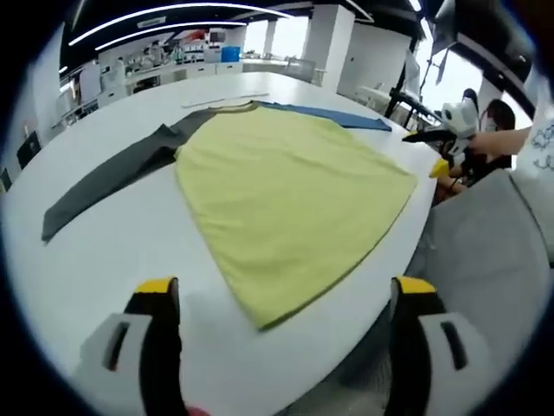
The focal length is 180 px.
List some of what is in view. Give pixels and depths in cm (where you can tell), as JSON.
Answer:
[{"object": "thin pale strip", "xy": [225, 100], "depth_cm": 46.4}, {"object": "white table", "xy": [104, 260]}]

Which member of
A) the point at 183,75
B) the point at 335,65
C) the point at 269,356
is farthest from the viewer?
the point at 335,65

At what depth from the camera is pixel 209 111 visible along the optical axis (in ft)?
1.223

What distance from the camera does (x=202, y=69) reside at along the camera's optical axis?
1703mm

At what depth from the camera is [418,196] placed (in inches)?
10.80

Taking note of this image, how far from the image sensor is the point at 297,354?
4.06 inches

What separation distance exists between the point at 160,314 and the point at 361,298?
159 millimetres

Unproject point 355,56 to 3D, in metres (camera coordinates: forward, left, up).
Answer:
(3.499, -1.948, 3.984)

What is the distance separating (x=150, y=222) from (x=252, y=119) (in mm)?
302

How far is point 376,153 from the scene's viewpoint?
347 mm

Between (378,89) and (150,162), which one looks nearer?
(150,162)

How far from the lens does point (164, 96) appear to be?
501mm

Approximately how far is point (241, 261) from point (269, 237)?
0.037 metres

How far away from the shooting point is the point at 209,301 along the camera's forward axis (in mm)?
123

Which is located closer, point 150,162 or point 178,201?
point 178,201

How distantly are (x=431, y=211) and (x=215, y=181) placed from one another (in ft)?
1.179

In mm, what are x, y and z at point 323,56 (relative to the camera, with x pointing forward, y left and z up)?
(3232, -934, 3464)

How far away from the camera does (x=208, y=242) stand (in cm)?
16.0
